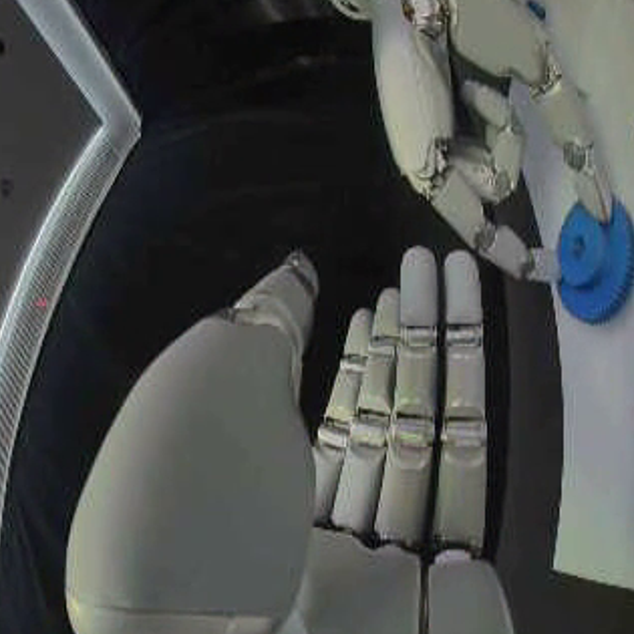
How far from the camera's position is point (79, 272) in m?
0.94

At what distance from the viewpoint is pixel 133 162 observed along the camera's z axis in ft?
3.85

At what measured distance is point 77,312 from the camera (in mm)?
839

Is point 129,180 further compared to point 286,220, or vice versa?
point 129,180

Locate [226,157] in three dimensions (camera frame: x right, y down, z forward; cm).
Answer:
(-32.0, -48.5, 93.7)

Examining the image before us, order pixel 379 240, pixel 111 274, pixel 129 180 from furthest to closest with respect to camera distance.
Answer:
pixel 129 180
pixel 111 274
pixel 379 240

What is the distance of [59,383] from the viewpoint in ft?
2.39

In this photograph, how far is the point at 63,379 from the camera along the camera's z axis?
732 millimetres

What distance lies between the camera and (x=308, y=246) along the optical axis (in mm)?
683

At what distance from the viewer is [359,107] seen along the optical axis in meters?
0.86

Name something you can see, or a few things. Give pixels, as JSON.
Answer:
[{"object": "gear", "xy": [598, 264]}]

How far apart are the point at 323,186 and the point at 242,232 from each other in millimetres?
251

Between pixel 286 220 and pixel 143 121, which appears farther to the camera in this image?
pixel 143 121

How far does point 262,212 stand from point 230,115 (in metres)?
0.59

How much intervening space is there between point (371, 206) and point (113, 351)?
84.2 cm

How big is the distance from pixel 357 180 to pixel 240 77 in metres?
0.89

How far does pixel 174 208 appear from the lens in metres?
0.91

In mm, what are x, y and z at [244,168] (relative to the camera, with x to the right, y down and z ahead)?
(-235, -416, 882)
